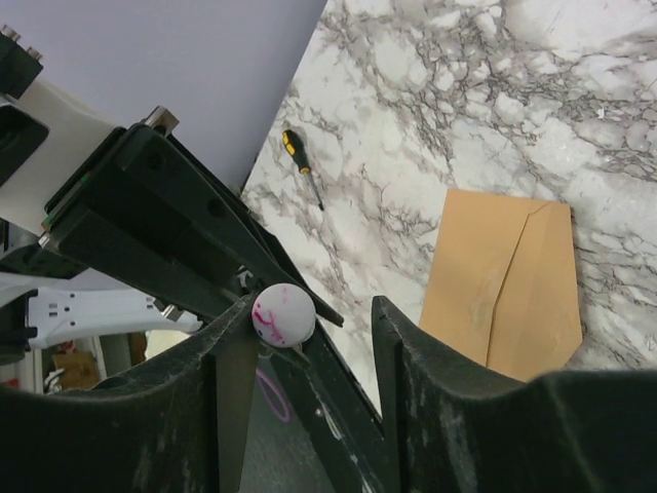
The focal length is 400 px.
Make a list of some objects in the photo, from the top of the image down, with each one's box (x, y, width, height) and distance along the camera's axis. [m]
yellow and black screwdriver: [282, 129, 42, 83]; 0.642 m
brown envelope: [420, 190, 162, 191]; 0.395 m

